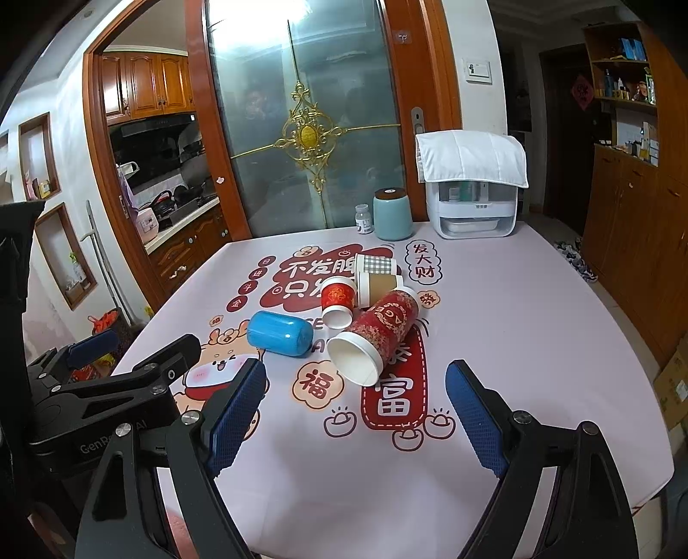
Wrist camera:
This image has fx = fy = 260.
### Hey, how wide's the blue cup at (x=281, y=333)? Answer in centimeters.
6.9 centimeters.

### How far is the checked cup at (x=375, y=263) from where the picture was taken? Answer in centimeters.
54.6 centimeters.

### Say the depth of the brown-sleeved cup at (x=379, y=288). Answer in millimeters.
487 millimeters.

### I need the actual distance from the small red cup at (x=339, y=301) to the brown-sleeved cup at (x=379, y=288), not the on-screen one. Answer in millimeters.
79 millimeters.

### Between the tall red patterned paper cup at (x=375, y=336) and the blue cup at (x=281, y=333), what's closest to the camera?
The tall red patterned paper cup.

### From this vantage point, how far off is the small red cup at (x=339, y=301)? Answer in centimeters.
46.7 centimeters.

